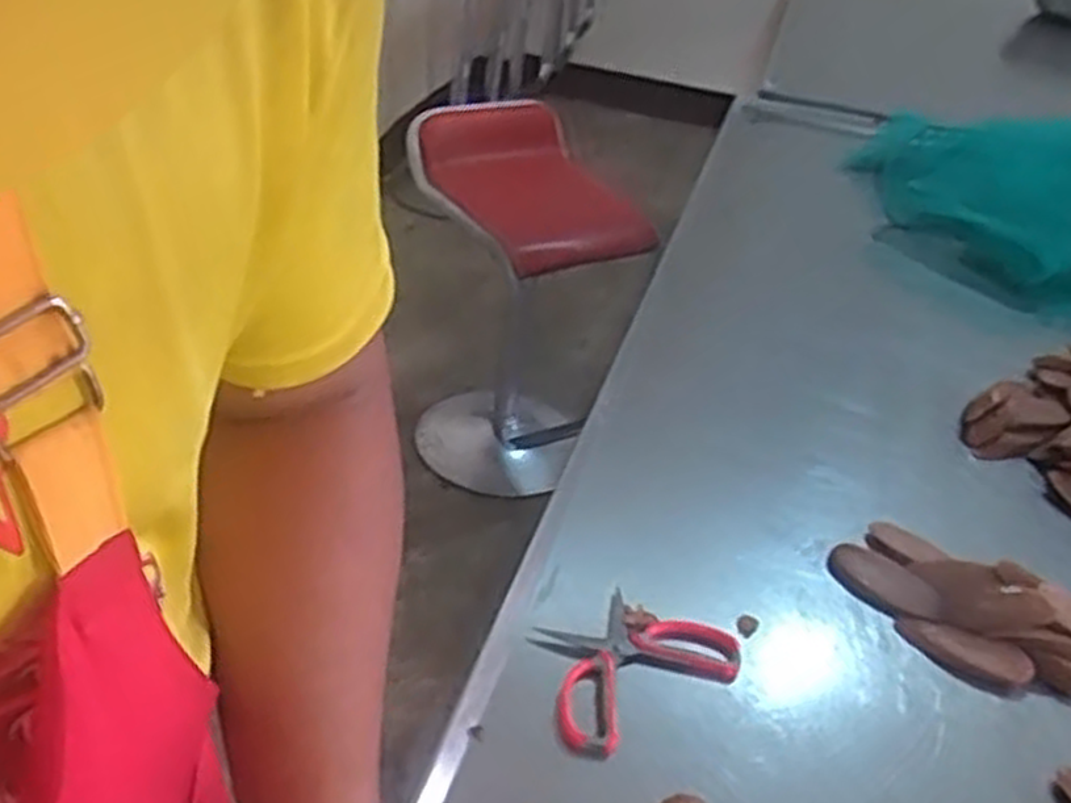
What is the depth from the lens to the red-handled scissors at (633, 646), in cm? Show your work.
Opposite edges: (556, 729), (740, 639)
Real span parallel to the image plane ≈ 14.7 cm
Span in pixels = √((740 − 556)² + (729 − 639)²) = 205 px
Focal length ≈ 1000 px
Distance = focal length × real span ÷ span in pixels = 1000 × 14.7 ÷ 205 = 71.7 cm
